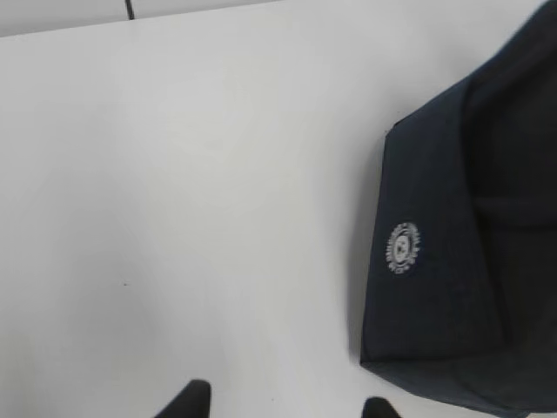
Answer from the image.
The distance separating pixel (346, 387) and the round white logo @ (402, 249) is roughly 0.11 m.
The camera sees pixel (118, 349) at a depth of 0.29 m.
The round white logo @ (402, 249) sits 0.26 m from the camera.
